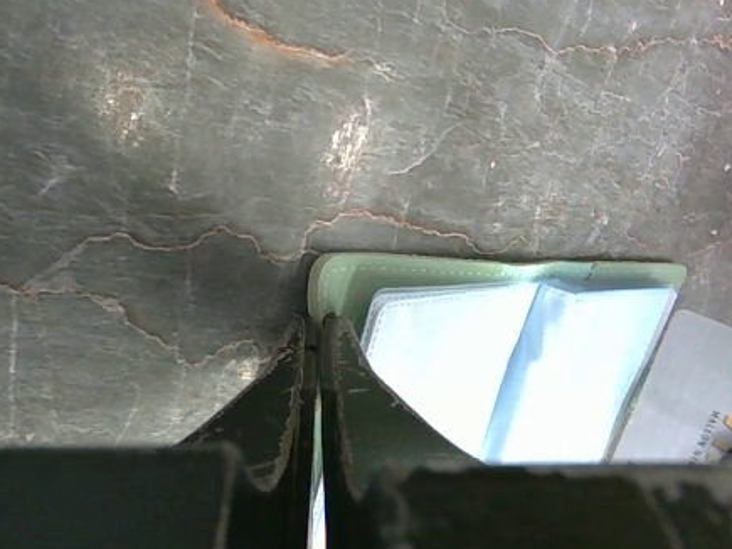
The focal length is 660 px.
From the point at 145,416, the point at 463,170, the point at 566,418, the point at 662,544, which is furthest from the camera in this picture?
the point at 566,418

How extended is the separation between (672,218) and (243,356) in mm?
158

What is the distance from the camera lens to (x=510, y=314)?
0.606 ft

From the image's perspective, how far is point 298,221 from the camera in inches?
5.48

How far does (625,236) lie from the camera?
21.5 cm

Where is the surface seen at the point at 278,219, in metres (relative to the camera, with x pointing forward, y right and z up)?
(0.136, -0.018, 0.011)

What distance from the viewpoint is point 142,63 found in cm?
10.7

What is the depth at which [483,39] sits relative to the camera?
0.483 feet

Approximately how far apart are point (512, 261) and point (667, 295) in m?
0.073

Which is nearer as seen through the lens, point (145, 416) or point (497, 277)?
point (145, 416)

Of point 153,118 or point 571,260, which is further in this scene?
point 571,260

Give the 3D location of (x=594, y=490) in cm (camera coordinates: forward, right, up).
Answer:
(3.4, 1.1, -1.1)

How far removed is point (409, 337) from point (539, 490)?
12.9 cm

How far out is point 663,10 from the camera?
0.590ft

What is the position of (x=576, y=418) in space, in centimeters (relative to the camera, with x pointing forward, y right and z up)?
(22.3, 6.9, -4.7)

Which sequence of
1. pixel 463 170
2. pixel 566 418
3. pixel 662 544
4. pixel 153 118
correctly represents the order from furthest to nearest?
pixel 566 418 → pixel 463 170 → pixel 153 118 → pixel 662 544

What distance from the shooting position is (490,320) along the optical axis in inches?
7.08

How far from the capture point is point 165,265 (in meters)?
0.125

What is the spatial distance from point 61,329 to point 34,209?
24mm

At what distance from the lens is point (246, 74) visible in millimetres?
119

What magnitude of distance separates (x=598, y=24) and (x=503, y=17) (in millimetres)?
34

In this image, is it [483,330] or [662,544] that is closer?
[662,544]

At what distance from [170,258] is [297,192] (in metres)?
0.029
